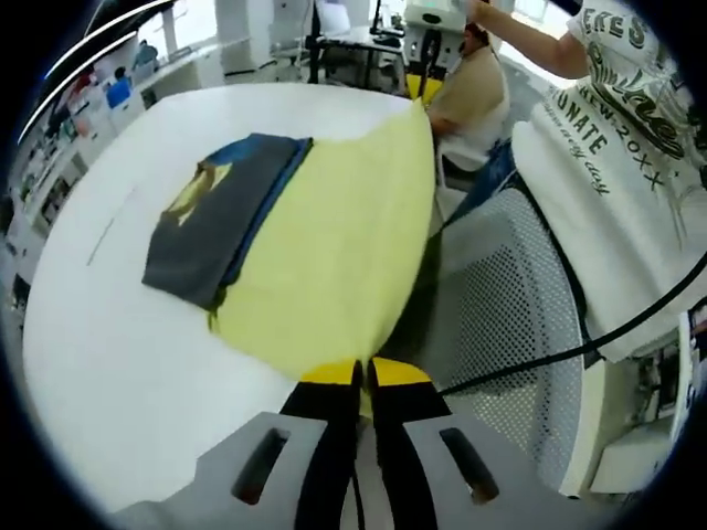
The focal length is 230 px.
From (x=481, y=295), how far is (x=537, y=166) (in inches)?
4.91

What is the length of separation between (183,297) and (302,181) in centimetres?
23.6

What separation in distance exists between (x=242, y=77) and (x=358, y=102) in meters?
3.82

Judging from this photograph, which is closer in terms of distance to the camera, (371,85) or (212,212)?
(212,212)

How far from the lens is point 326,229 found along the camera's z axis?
0.28 meters

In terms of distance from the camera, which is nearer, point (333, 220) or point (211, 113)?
point (333, 220)

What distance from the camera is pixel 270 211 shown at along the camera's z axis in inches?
11.97

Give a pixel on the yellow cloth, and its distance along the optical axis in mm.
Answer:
(333,232), 274 mm

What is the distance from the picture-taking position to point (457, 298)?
7.80 inches

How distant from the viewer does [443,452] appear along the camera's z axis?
0.04m

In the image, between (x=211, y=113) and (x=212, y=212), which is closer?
(x=212, y=212)

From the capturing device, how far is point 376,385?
0.296 feet

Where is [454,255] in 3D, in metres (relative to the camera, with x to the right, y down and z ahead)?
(0.091, -0.005, 0.222)

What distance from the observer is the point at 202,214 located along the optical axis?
287 mm

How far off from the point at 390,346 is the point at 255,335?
0.482ft

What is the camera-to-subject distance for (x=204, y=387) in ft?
0.61

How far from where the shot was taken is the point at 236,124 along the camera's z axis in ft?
1.40

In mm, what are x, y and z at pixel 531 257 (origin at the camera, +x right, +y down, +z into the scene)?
(125, -2, 141)

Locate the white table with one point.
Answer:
(99, 366)
